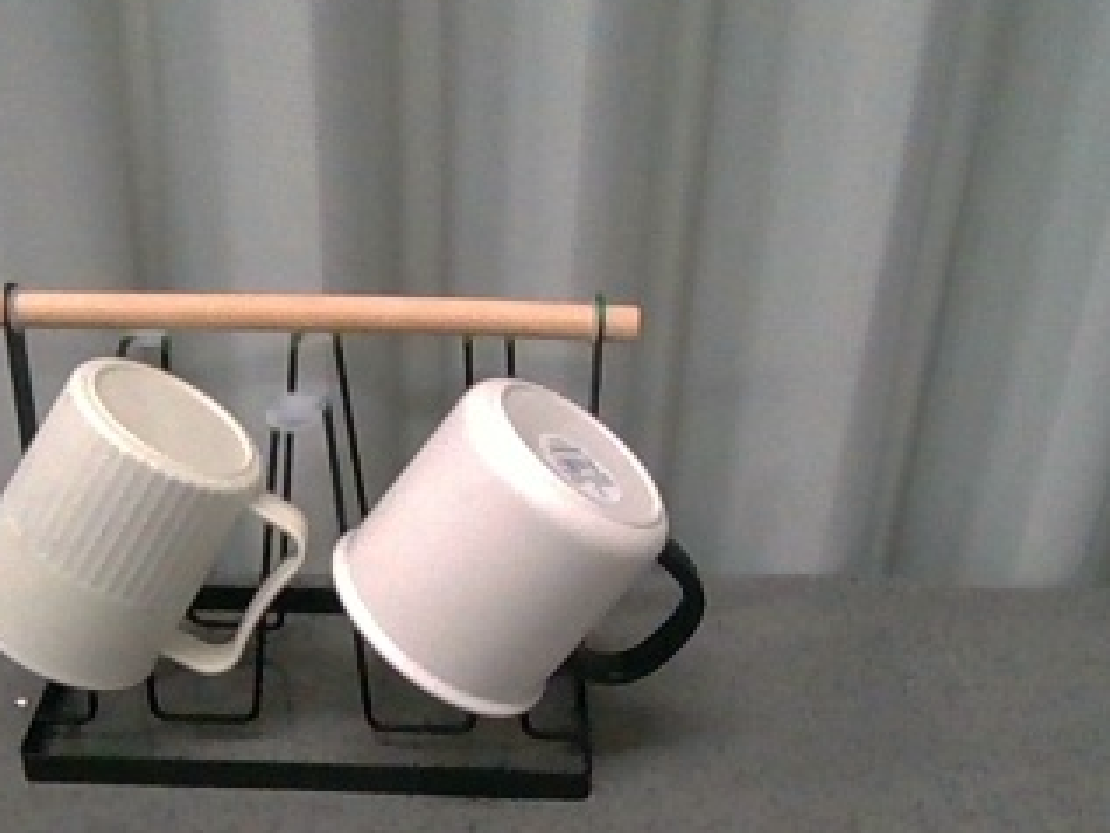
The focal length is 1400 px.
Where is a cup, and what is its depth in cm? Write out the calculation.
Pixel: (124, 502)
Edges: (63, 681), (220, 407)
Span in pixels = sqrt((220 - 63)^2 + (681 - 407)^2) = 316 px
True span ≈ 11.4 cm
Distance from the camera = focal length * true span / span in pixels = 1400 * 11.4 / 316 = 50.5 cm
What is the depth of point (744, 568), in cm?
72.5
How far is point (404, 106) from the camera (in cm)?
62.8
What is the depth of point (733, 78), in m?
0.618
